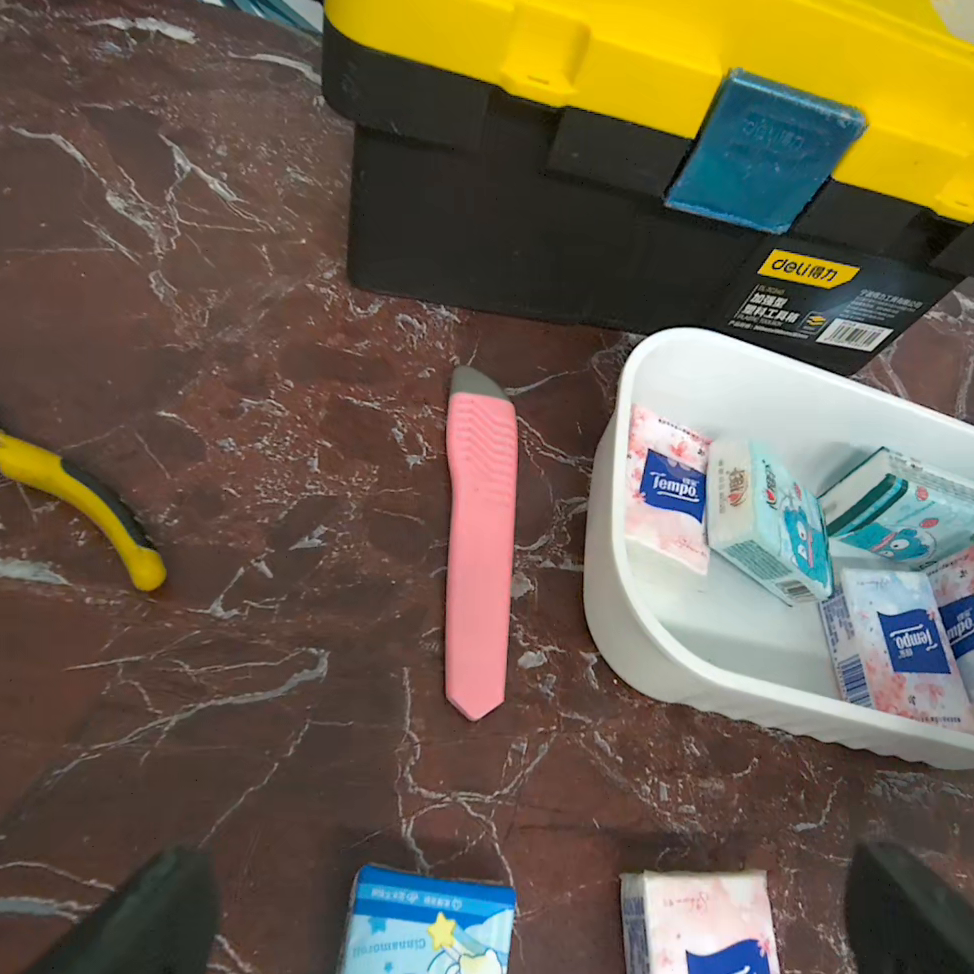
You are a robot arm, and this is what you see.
jaw tip to the pink utility knife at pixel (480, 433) distance:
23.7 centimeters.
jaw tip to the blue cartoon pack at pixel (426, 941) distance:
14.2 centimeters.
jaw tip to the white storage box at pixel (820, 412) distance:
31.2 centimeters.
